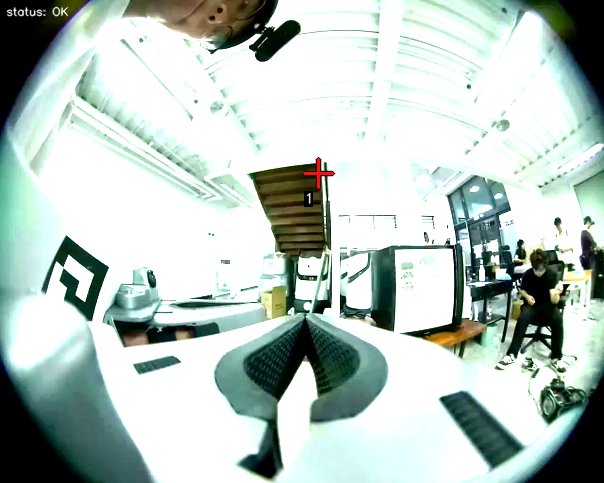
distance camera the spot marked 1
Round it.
2.8 m
